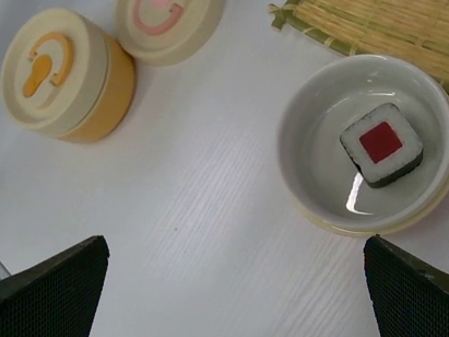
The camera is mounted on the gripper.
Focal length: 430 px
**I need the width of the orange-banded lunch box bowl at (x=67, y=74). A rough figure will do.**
13 cm

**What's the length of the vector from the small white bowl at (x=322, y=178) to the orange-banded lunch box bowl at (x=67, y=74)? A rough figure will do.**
24 cm

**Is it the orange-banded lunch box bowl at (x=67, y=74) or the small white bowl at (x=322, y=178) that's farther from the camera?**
The orange-banded lunch box bowl

